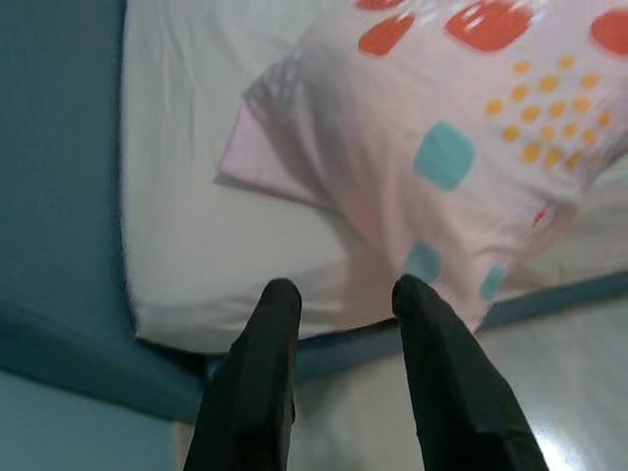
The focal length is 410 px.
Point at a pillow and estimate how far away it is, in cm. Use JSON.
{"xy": [456, 131], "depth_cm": 32.0}
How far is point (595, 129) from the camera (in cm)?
29.6
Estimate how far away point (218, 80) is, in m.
0.448
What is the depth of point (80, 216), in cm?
34.7
